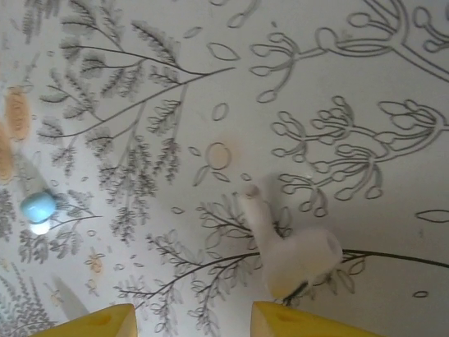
1. If the gripper were directly over the white earbud at x=295, y=251 but should be over the light blue earbud at x=38, y=205, which way should it shift to correct the error, left or right?
left
2. Held up as a printed transparency and seen from its printed side, which side of the white earbud at x=295, y=251 would the light blue earbud at x=38, y=205 be on, left or right?
left
